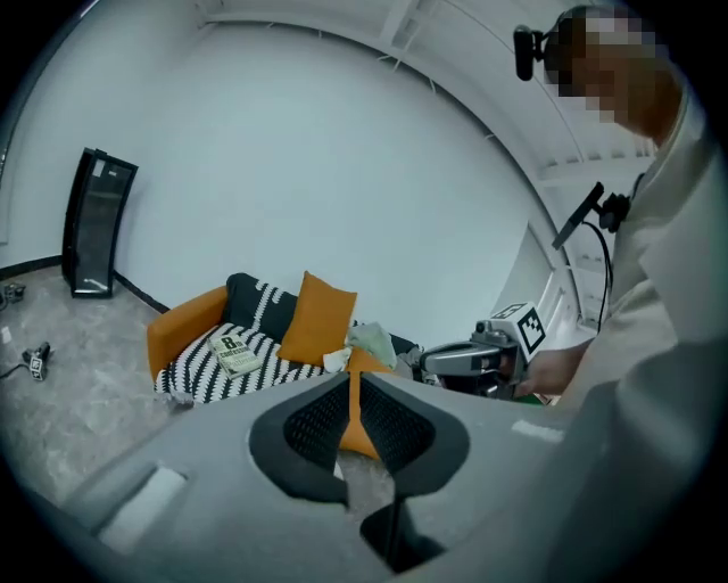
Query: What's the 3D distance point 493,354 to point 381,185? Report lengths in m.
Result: It comes to 1.195 metres.
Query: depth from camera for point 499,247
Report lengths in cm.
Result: Somewhere near 142.8 centimetres.
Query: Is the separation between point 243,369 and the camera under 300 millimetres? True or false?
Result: False
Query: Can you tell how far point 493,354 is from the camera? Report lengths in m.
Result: Looks like 0.191 metres.
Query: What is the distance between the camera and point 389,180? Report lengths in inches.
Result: About 42.2 inches.
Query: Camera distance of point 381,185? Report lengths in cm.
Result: Close to 106.9 centimetres.
